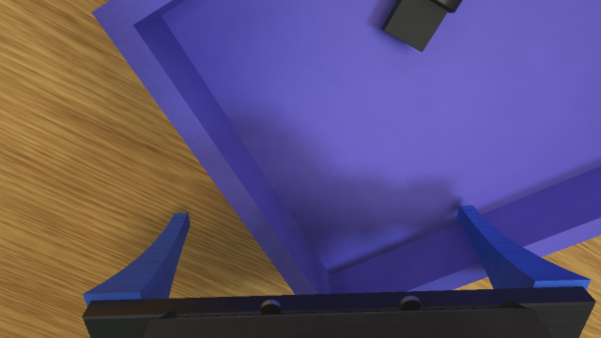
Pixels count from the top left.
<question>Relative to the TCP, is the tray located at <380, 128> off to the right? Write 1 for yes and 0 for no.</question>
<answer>1</answer>
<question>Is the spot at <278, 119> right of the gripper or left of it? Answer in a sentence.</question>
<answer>To line up with the spot at <278, 119>, the gripper must shift left.</answer>
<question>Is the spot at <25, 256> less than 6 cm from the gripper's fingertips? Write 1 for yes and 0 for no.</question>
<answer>0</answer>
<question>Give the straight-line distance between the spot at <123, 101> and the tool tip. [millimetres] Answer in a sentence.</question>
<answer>The gap between the jaw tips and the spot at <123, 101> is about 82 mm.</answer>
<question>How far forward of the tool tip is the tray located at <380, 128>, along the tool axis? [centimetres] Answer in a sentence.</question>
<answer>The remaining forward travel before the fingers are even with the tray located at <380, 128> is 0.7 cm.</answer>
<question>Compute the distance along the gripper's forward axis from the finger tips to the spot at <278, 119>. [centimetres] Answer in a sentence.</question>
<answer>Ignoring sideways offset, the spot at <278, 119> is ahead of the fingertips along the approach axis by 0.7 cm.</answer>
